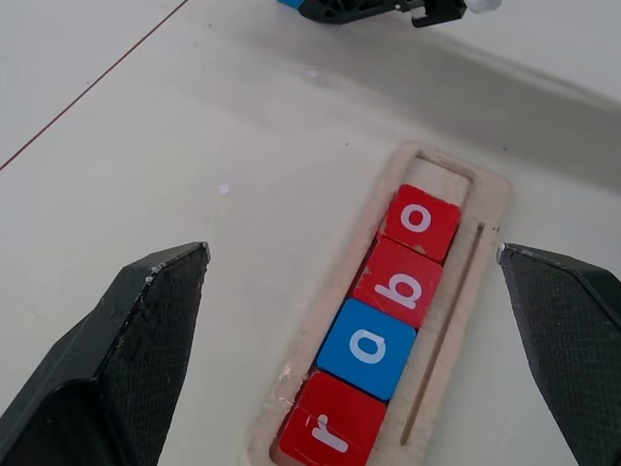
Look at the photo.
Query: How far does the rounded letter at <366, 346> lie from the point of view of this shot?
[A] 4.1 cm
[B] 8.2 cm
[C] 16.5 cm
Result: C
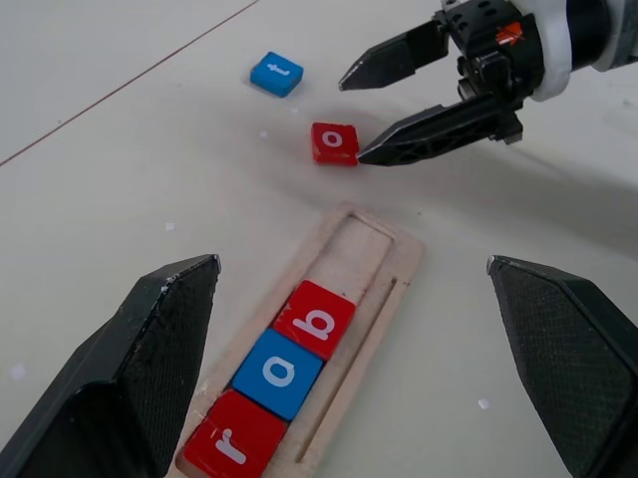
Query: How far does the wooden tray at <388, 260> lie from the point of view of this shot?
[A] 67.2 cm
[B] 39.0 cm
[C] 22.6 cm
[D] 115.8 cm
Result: C
